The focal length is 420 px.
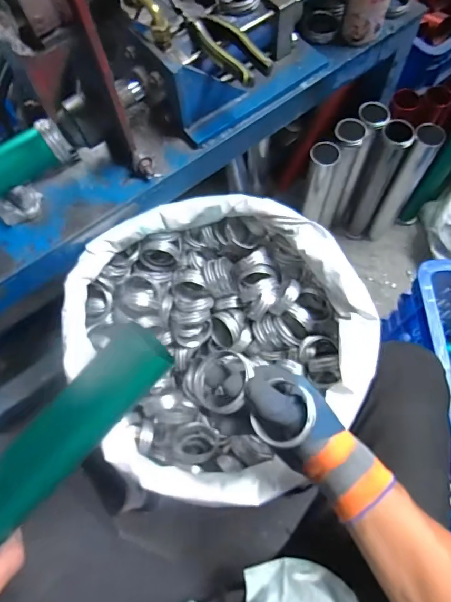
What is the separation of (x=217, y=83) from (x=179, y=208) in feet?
0.58

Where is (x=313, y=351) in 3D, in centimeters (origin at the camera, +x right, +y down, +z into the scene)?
(12.2, 6.9, 58.1)

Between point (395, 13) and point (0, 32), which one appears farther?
point (395, 13)

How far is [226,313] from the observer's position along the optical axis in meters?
0.61

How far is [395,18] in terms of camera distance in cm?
64.3

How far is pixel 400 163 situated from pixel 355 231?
0.833 feet

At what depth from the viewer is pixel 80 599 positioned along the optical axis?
443 millimetres

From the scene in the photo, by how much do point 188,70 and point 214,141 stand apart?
0.335ft

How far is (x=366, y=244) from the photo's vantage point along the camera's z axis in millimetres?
1059

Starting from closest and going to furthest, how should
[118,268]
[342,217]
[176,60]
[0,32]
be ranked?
1. [0,32]
2. [176,60]
3. [118,268]
4. [342,217]

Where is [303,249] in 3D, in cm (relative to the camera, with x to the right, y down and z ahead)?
(10.3, -6.9, 55.1)

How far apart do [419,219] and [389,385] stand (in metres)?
0.70

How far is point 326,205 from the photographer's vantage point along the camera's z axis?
931 mm

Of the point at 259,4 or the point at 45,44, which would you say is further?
the point at 259,4

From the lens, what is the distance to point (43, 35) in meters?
0.37

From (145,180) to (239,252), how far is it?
0.18 metres

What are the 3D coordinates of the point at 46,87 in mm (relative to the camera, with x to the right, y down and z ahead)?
(-177, -211, 402)

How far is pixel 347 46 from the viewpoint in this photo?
0.65 meters

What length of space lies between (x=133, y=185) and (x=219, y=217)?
4.90 inches

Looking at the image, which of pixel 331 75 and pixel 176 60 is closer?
pixel 176 60

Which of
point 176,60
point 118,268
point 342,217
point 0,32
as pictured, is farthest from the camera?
point 342,217

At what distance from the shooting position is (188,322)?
1.978ft

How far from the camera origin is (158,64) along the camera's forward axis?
0.50 metres
